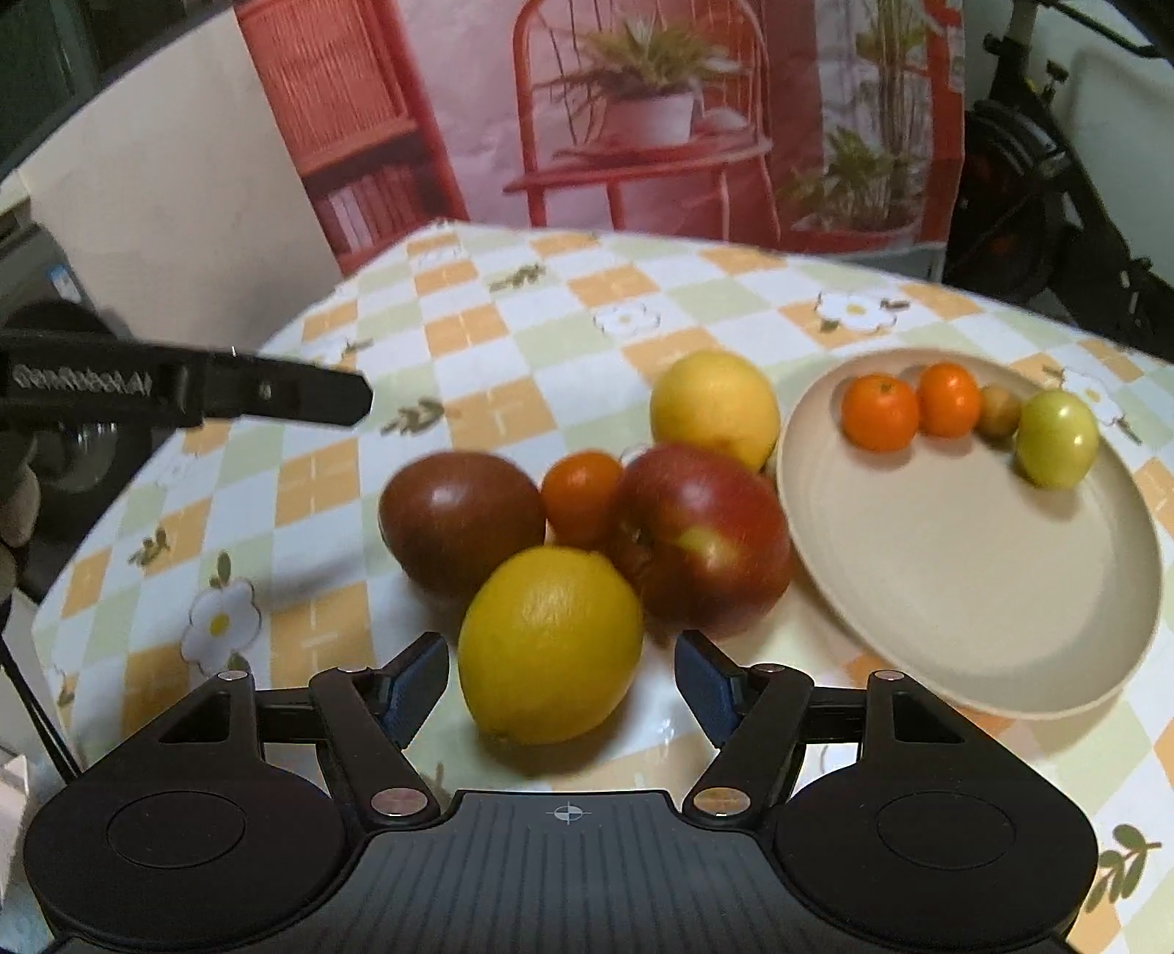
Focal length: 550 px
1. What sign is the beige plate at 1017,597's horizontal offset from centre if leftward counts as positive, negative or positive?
negative
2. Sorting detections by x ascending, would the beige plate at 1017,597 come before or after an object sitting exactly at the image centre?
after
